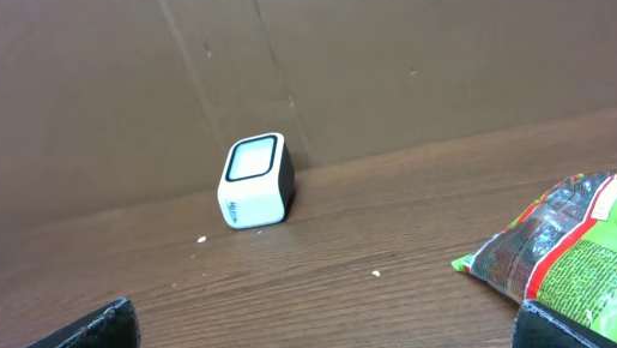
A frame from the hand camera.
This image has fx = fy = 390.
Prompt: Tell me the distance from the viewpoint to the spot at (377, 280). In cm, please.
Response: 37.1 centimeters

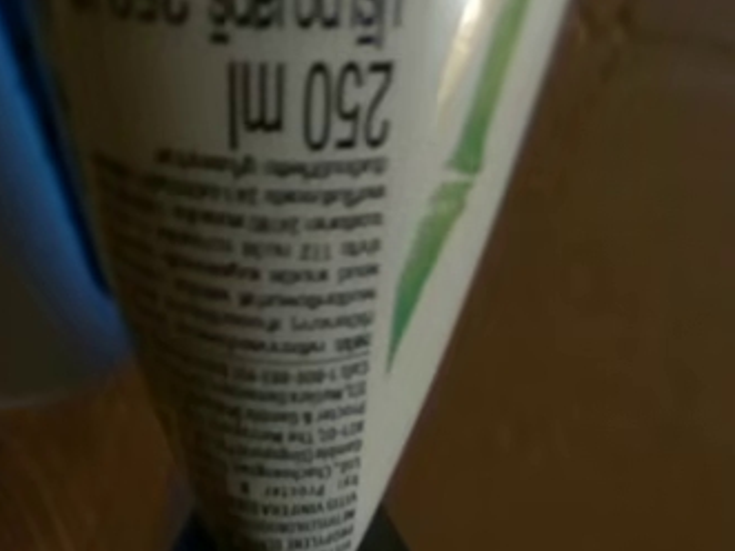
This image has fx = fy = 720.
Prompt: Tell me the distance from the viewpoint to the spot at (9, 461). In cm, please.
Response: 18.0 centimeters

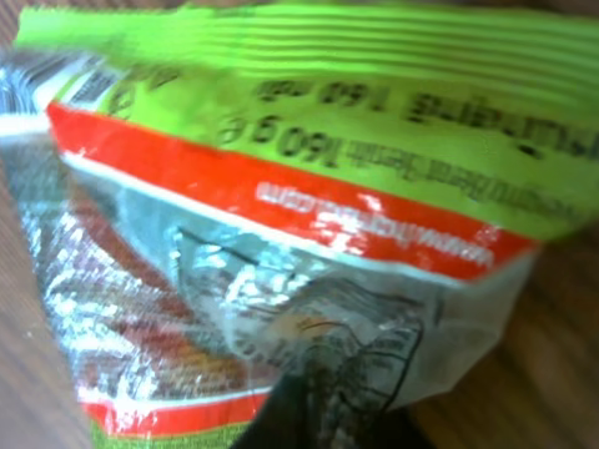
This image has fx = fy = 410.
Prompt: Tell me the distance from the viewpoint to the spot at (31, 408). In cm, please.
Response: 19.5 centimeters

